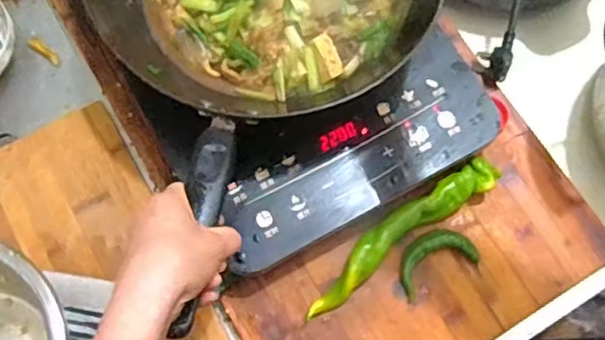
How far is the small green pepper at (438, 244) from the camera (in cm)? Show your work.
Edges: (400, 281), (470, 239)
Real size ≈ 7.8 cm
Size in pixels = √((470 − 400)² + (281 − 239)²) = 82 px
Focal length ≈ 630 px
Distance from the camera = focal length × real size / size in pixels = 630 × 7.8 / 82 = 59.9 cm
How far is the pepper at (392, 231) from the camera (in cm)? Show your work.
Edges: (306, 318), (498, 168)
Real size ≈ 23.3 cm
Size in pixels = √((498 − 306)² + (318 − 168)²) = 244 px
Distance from the camera = focal length × real size / size in pixels = 630 × 23.3 / 244 = 60.2 cm
